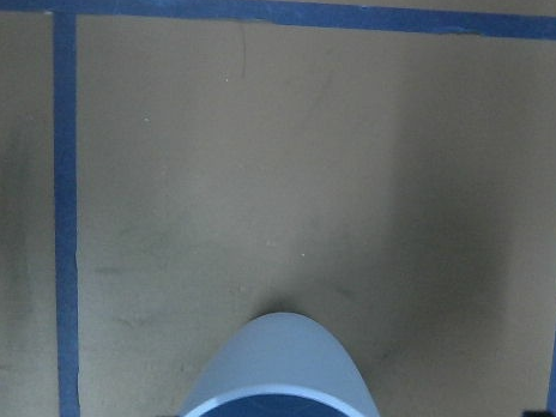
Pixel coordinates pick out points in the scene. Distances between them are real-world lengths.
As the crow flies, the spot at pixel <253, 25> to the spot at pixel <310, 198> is 7.7 cm.
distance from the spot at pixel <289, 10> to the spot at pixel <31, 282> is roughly 16.6 cm
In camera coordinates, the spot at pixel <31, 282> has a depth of 25.7 cm.
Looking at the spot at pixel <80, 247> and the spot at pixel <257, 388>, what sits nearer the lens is the spot at pixel <257, 388>.
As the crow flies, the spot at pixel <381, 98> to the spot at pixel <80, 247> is 14.9 cm.
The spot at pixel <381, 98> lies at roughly 24.0 cm from the camera.
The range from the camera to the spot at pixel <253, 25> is 23.9 cm.
